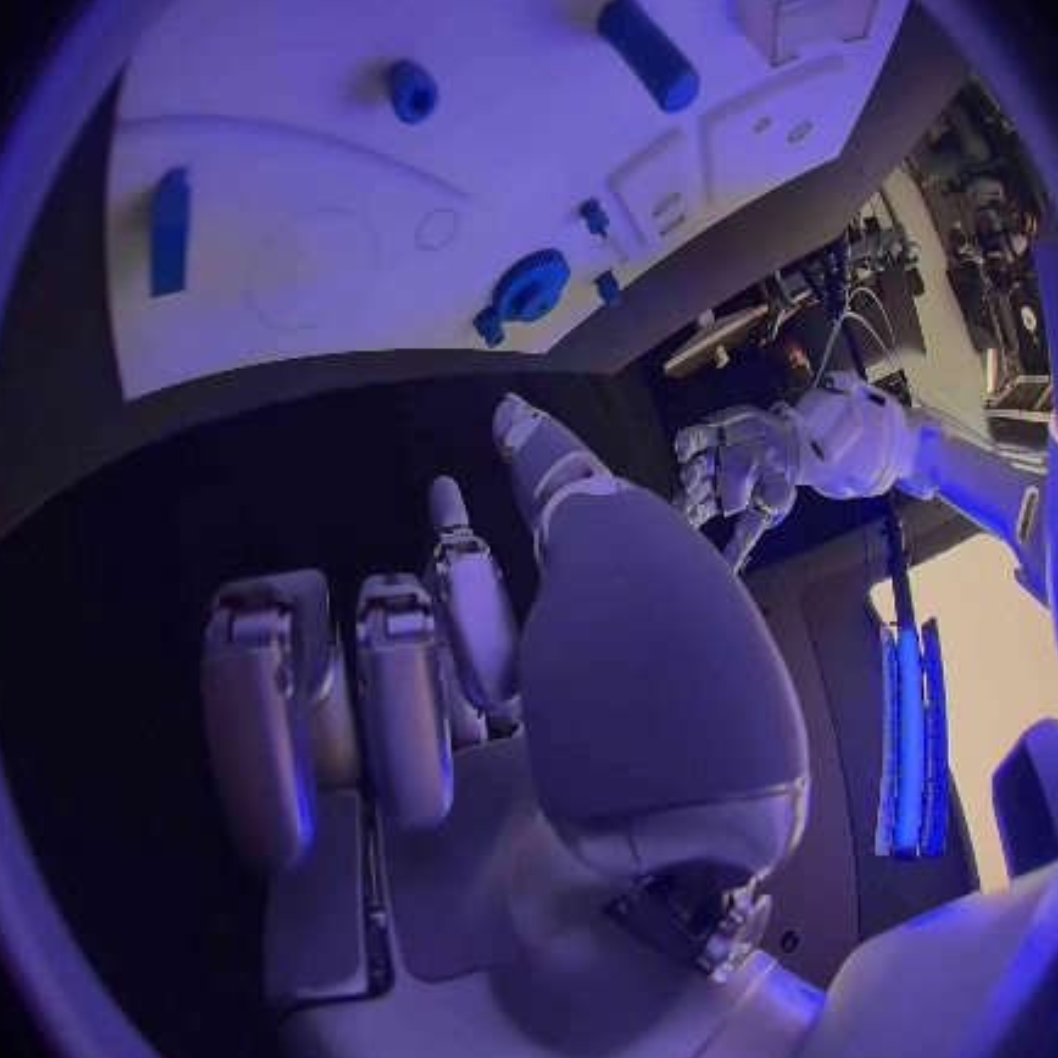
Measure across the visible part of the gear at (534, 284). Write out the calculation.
Actual size ~ 5.7 cm
Edge pixels: (501, 318), (561, 258)
Size in pixels = sqrt((561 - 501)**2 + (318 - 258)**2) = 85 px
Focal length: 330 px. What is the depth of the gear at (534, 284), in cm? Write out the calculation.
Depth = focal length * actual size / size in pixels = 330 * 5.7 / 85 = 22.1 cm
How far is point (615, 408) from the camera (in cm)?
162.1
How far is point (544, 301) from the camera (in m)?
0.222
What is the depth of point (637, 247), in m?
0.240
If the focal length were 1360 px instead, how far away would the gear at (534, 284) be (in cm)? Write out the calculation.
Depth = focal length * actual size / size in pixels = 1360 * 5.7 / 85 = 91.2 cm
